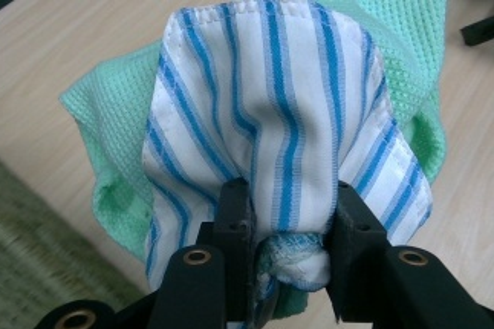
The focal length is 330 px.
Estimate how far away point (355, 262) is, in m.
0.076
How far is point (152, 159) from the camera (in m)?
0.100
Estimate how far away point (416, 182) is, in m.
0.101
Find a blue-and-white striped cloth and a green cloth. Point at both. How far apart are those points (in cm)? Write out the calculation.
Blue-and-white striped cloth: pixel (273, 114), depth ≈ 8.6 cm
Green cloth: pixel (107, 98), depth ≈ 11.2 cm
Gap in the image plane ≈ 5.5 cm
Depth gap = 11.2 - 8.6 = 2.6 cm
Straight-line distance = √(gap in the image plane² + depth gap²) = √(5.5² + 2.6²) = 6.1 cm
